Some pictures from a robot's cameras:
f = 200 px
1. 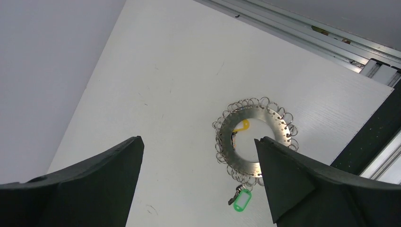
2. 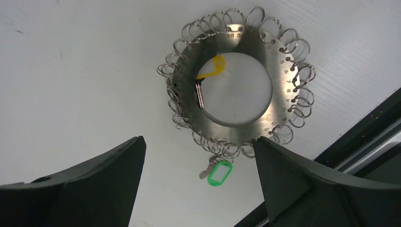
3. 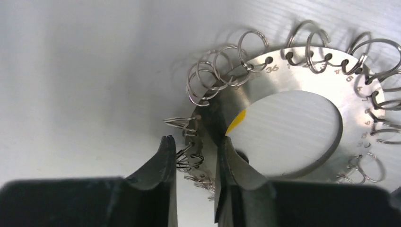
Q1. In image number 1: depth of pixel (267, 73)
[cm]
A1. Roughly 39.7 cm.

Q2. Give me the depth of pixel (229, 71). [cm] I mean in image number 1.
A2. Roughly 43.8 cm.

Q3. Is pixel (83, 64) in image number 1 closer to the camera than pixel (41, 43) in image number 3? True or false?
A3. False.

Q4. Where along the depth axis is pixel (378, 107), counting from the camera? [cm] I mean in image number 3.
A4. Roughly 13.7 cm.

